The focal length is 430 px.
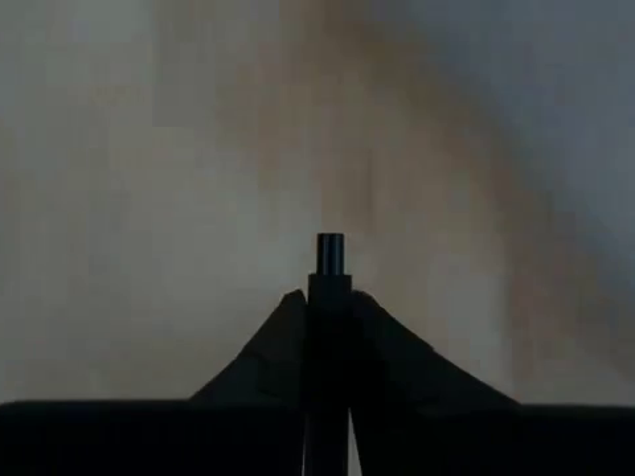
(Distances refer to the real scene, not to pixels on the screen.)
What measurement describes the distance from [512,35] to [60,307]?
202 millimetres

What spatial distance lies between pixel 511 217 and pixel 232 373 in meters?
0.132

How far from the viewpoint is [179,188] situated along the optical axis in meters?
0.155

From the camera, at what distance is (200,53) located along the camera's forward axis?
16.6 centimetres

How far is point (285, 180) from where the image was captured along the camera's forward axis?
0.521ft

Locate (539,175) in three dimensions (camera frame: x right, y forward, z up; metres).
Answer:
(0.082, 0.167, 0.023)

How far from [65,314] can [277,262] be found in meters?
0.077

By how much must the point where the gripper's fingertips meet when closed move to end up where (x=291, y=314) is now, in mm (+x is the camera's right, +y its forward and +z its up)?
(-7, -19, 3)

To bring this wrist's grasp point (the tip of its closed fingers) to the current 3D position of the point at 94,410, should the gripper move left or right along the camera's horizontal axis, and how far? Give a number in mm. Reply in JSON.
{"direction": "left", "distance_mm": 20}

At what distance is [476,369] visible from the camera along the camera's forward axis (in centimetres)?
15.1

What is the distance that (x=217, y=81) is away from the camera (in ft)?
0.539

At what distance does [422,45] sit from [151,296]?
0.142 metres

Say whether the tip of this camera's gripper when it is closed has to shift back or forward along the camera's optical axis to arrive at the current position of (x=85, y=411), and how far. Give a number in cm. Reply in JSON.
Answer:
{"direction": "back", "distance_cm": 7.6}

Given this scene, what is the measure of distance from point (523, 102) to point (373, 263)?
8.8 centimetres

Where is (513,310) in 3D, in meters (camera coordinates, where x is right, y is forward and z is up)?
(0.069, 0.156, -0.025)

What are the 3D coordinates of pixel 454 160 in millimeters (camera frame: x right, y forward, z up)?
(51, 166, 29)

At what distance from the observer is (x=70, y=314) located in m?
0.144

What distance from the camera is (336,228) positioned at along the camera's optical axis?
156 millimetres

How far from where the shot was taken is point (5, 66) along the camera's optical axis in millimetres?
158

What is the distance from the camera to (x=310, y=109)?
16.5cm

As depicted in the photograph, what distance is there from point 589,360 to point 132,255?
0.538 ft

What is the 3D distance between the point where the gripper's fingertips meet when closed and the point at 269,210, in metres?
0.058
